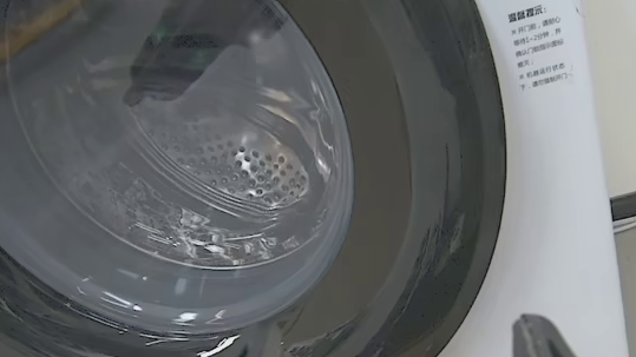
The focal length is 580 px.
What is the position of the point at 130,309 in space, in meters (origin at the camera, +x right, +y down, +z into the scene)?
(-0.168, 0.118, 0.527)

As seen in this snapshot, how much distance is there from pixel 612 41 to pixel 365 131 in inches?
29.63

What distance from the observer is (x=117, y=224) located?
52.7cm

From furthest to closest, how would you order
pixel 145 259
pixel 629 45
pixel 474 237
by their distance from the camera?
pixel 629 45 > pixel 145 259 > pixel 474 237

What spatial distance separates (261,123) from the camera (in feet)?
1.542

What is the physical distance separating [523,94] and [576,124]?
42 millimetres

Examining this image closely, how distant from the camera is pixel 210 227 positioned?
0.513 meters

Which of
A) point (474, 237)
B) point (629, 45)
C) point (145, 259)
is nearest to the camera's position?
point (474, 237)

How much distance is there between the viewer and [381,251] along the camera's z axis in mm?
415

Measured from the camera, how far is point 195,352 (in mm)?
505

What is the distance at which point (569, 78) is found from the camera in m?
0.375

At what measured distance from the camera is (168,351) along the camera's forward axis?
20.23 inches

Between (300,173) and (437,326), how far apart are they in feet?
0.534

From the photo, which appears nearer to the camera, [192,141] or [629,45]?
[192,141]

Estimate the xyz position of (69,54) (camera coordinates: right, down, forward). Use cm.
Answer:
(-18.2, -8.8, 47.1)

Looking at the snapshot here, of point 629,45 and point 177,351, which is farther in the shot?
point 629,45

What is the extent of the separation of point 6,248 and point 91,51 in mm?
185

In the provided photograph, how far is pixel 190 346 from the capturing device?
0.508 metres

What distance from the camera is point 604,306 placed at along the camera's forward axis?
44.0cm

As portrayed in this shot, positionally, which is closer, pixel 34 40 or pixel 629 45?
pixel 34 40

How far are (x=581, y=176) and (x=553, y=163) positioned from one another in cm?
2.2

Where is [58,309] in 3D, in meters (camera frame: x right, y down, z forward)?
(-0.229, 0.116, 0.525)

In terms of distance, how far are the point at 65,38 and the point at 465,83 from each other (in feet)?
0.966
